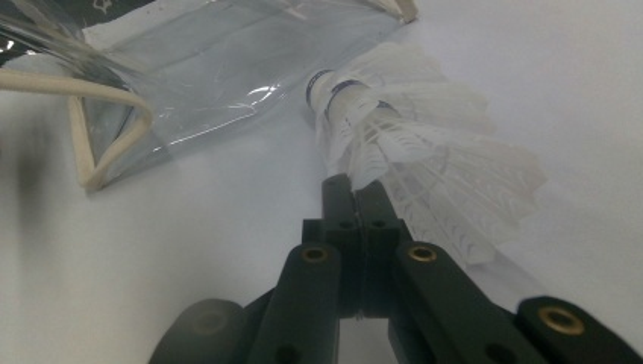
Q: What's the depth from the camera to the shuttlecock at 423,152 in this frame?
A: About 0.129 meters.
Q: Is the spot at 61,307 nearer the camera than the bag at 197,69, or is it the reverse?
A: The spot at 61,307.
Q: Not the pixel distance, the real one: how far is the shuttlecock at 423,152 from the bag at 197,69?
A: About 0.211 meters.
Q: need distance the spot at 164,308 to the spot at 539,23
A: About 0.257 meters.
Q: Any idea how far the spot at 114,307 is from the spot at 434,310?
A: About 0.150 meters.
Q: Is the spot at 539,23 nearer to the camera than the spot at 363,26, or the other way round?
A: The spot at 539,23.
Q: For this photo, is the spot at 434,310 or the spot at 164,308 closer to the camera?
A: The spot at 434,310.
